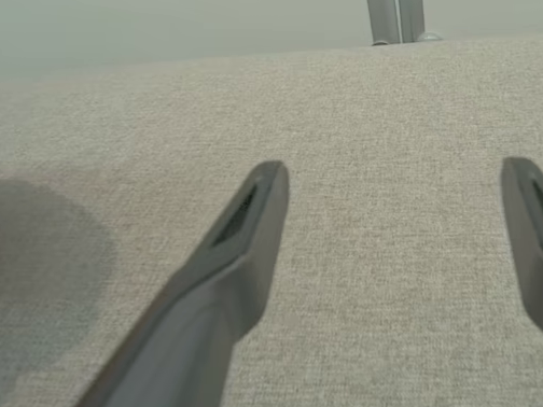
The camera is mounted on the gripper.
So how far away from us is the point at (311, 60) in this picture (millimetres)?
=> 406 millimetres
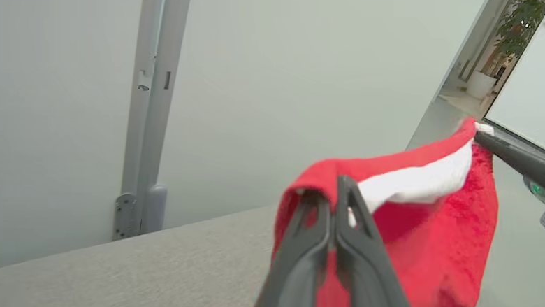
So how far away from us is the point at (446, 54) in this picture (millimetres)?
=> 1134 millimetres
